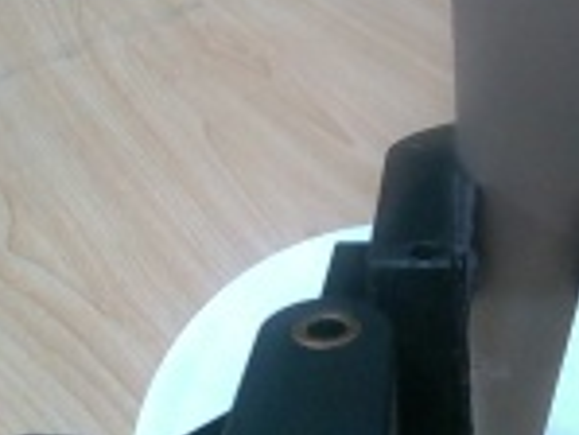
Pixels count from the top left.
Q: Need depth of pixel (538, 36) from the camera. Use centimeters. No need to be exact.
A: About 7 centimeters from the camera.
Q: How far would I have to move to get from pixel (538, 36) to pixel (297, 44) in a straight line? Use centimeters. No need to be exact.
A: That's roughly 43 centimeters.
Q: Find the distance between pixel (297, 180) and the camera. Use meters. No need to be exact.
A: Roughly 0.42 meters from the viewpoint.
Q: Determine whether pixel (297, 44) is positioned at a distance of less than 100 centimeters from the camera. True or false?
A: true
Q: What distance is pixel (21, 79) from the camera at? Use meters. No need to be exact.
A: That's 0.48 meters.
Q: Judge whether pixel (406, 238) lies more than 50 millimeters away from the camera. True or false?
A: true
